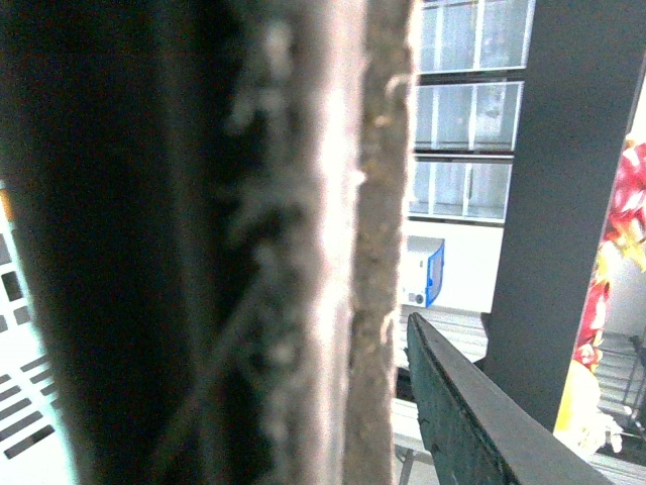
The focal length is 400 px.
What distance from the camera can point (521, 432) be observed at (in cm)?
6.2

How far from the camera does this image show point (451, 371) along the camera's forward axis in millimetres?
76

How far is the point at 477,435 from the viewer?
0.208 ft

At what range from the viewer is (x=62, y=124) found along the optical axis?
0.044 m

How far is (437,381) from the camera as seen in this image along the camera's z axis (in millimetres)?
77

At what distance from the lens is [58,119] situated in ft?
0.143
